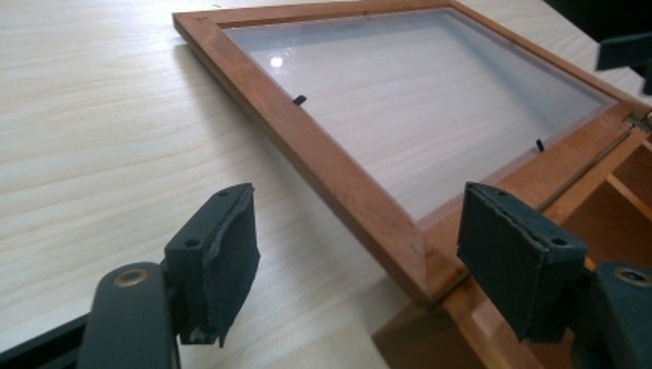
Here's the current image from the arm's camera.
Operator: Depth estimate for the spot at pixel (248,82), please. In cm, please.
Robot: about 15.9 centimeters
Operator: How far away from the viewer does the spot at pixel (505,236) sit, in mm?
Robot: about 76 millimeters
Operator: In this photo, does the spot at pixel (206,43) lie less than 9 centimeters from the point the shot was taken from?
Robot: no
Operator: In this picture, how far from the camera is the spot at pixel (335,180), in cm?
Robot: about 10.8 centimeters
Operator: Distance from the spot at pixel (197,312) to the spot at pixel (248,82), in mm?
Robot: about 120 millimeters
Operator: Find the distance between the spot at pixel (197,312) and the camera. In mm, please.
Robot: about 66 millimeters
